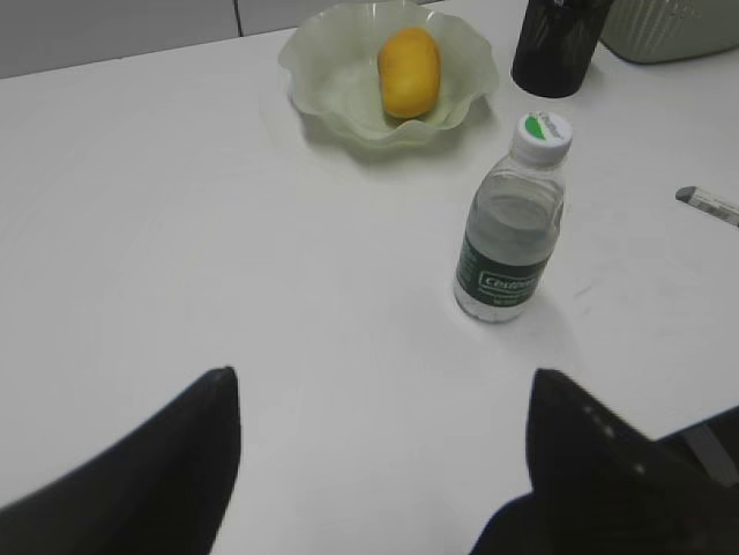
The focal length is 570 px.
### Can you tell whether the bottle seen at (512, 231) is broader than 10 cm? Return JSON.
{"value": false}

### What depth would a depth sensor at the camera report for the mango, in cm? Return JSON.
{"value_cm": 55.1}

### please estimate depth for the bottle seen at (512, 231)
Use cm. Return JSON.
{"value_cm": 35.0}

